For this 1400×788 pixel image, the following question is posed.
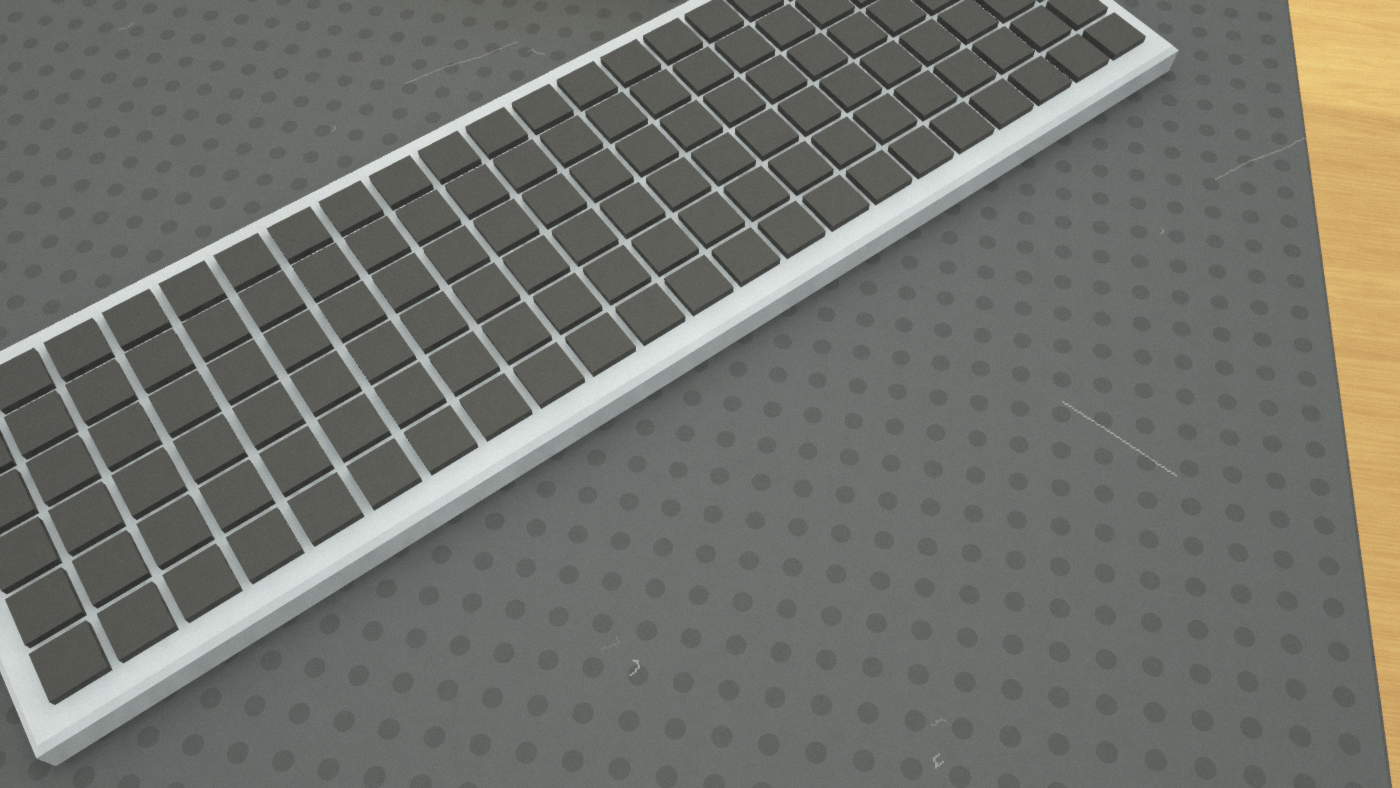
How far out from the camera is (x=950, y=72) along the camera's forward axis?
40.5 cm

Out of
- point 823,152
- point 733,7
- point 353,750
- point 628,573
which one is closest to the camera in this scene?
point 353,750

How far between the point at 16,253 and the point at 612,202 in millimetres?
209

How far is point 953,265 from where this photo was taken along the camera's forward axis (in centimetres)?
38.3

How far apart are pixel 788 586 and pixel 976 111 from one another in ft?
0.616

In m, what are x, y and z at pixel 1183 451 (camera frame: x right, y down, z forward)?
(0.150, 0.018, 0.347)

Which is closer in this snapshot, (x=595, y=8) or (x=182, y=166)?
(x=182, y=166)

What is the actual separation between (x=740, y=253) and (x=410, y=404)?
11.5 cm

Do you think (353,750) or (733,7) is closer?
(353,750)

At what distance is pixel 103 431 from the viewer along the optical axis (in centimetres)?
33.5

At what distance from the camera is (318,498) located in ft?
1.061

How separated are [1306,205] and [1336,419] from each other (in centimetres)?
8.7

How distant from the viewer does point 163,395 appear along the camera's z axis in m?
0.341

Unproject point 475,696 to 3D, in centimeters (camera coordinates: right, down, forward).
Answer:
(-6.2, 8.4, 31.2)

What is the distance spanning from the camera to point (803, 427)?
13.88 inches

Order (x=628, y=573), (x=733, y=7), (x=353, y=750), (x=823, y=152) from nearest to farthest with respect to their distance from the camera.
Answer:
(x=353, y=750) < (x=628, y=573) < (x=823, y=152) < (x=733, y=7)

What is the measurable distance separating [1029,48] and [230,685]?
0.341 m

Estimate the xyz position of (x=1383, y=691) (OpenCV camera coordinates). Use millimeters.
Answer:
(629, 274, 1030)

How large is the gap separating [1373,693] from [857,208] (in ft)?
0.680

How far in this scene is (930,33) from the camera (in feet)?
1.361

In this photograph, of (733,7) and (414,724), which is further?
(733,7)

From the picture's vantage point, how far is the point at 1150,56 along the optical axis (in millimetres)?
412

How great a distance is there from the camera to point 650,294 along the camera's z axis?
358 mm
